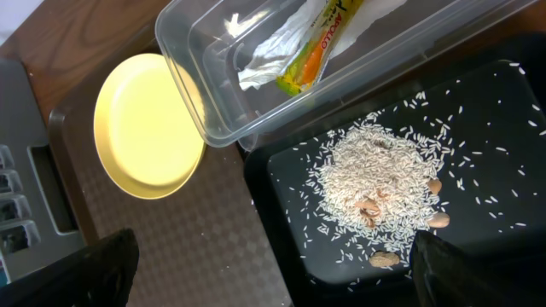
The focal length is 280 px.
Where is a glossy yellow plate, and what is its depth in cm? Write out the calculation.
Location: (148, 141)
Edges: (113, 70), (171, 193)
Size in pixels = sqrt((171 - 113)^2 + (193 - 70)^2) = 136 px
True size: about 18.2 cm
Distance from the camera = focal length * true size / size in pixels = 280 * 18.2 / 136 = 37.5 cm
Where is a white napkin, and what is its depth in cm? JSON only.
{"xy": [275, 50], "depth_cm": 28.4}
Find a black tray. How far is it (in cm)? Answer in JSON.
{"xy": [473, 233], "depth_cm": 24.6}
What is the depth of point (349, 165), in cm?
28.1
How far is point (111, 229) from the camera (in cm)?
41.0
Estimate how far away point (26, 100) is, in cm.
45.2
